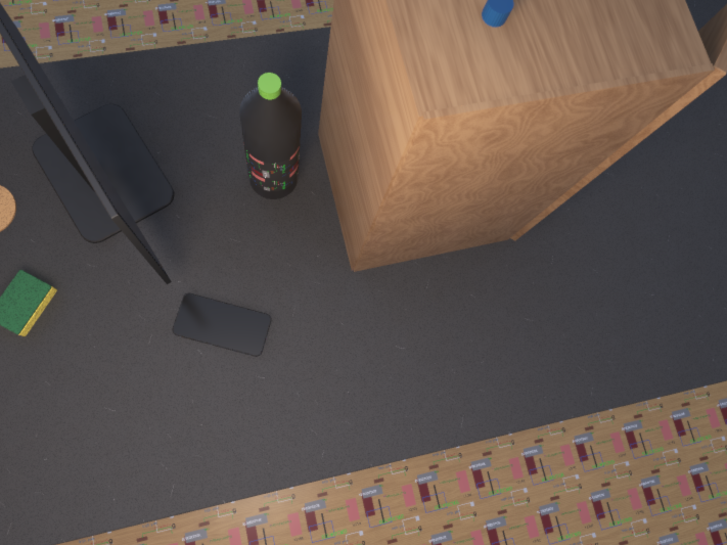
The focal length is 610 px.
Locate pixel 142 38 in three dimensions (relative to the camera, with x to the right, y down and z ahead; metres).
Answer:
(-0.679, -0.720, 1.855)

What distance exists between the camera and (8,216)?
39.70 inches

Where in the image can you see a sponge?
[21,303]

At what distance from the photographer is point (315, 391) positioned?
1.008 m

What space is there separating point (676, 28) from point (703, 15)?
34.49 inches

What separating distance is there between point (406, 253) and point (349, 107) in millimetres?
297

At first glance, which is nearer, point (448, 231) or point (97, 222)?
point (448, 231)

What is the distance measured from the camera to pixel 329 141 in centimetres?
101.3

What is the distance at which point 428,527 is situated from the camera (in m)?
1.621

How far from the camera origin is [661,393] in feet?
3.551

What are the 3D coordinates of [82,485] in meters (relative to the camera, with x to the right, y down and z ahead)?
(-0.431, 0.326, 0.930)

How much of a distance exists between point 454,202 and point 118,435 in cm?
63.1

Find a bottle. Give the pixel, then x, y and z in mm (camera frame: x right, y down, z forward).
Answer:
[271, 137], at (-129, -189, 850)

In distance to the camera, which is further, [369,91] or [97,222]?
[97,222]

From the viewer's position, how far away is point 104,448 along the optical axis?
94.6 centimetres

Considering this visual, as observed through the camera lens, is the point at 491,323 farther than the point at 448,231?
Yes

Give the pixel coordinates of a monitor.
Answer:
[103,139]

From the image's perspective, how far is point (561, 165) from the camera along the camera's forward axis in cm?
75.6

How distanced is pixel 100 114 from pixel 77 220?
0.199m

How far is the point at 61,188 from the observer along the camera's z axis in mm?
1025
